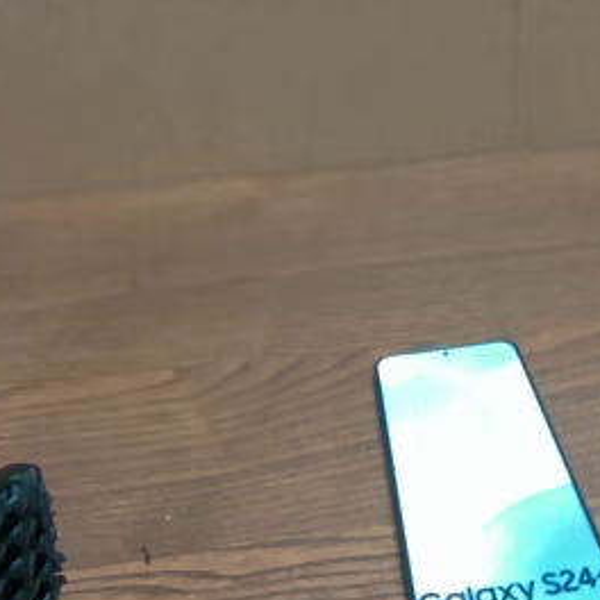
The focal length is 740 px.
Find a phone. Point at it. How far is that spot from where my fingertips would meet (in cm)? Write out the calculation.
Where the fingertips would meet: at (403, 506), depth ≈ 9.5 cm
Phone: at (507, 562), depth ≈ 27.5 cm
Ahead = object depth - fingertip depth = 27.5 - 9.5 = 18.0 cm
Right of the fingertips ≈ 3.7 cm
Down from the fingertips ≈ 8.5 cm
Straight-line distance = √(ahead² + right² + down²) = √(18.0² + 3.7² + 8.5²) = 20.2 cm
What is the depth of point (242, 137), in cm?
61.1
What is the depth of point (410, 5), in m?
0.580
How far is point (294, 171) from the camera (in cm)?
62.4
